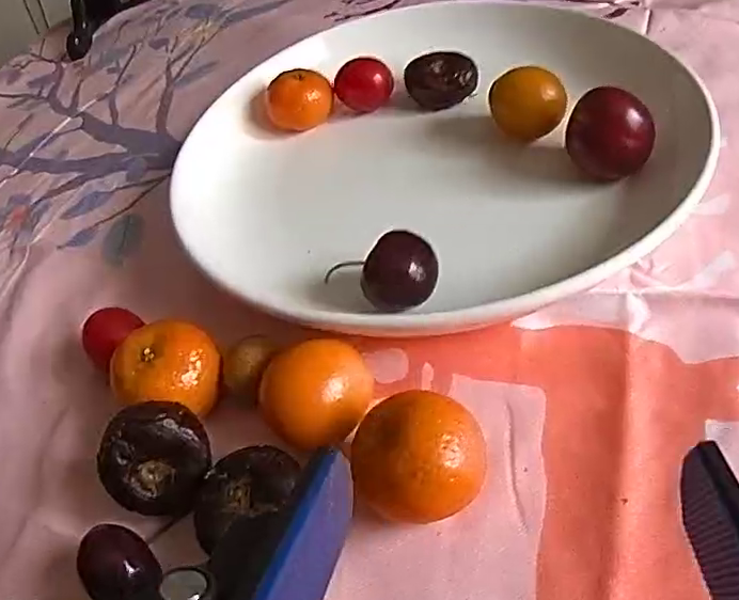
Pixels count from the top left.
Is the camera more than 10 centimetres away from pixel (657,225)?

Yes

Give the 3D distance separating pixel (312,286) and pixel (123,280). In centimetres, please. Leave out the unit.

11.2

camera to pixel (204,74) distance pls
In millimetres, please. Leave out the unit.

460

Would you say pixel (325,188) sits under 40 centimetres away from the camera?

Yes

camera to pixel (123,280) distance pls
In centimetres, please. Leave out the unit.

31.7

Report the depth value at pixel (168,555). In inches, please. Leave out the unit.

8.3

